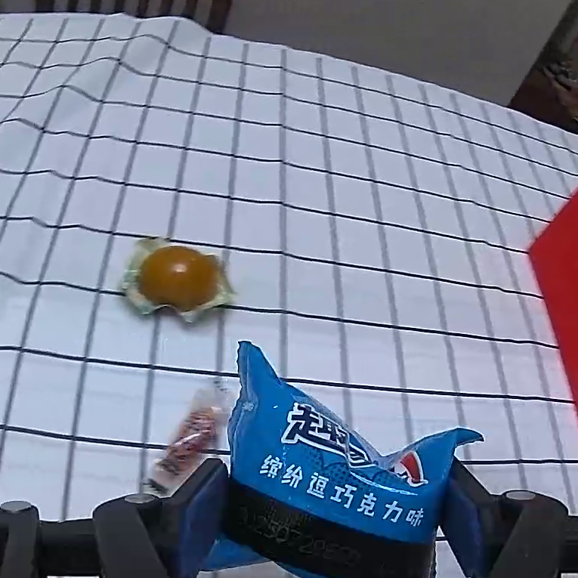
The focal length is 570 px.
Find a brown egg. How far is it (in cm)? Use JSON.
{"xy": [178, 276], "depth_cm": 30.5}
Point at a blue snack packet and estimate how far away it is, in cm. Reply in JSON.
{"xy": [342, 515], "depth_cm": 12.2}
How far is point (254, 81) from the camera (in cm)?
47.0
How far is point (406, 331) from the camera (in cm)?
36.9
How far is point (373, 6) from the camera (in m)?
1.09
